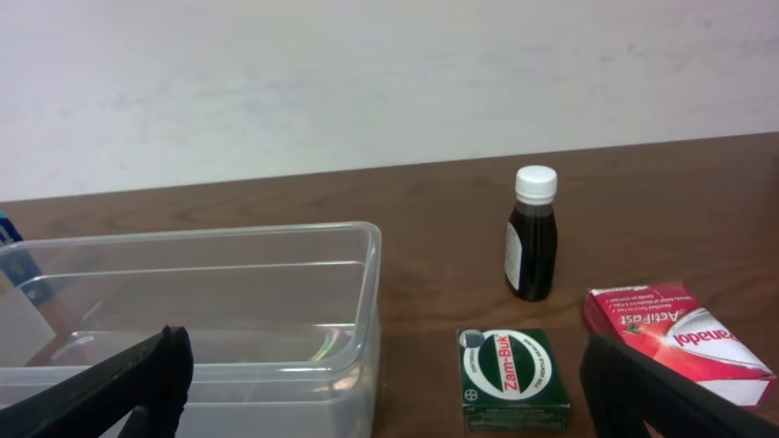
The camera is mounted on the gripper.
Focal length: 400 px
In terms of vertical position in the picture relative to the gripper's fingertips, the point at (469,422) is further down.
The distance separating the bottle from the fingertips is 9.5 inches.
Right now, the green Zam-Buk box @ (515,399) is 7.1 inches from the gripper tips.
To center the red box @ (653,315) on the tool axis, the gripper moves 7.2 inches to the right and 4.0 inches down.
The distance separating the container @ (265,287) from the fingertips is 10.2 inches.
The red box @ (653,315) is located 10.0 inches from the end effector's fingertips.
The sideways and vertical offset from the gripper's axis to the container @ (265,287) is 4.0 inches to the left and 4.7 inches down.
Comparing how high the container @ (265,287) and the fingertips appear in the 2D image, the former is higher.
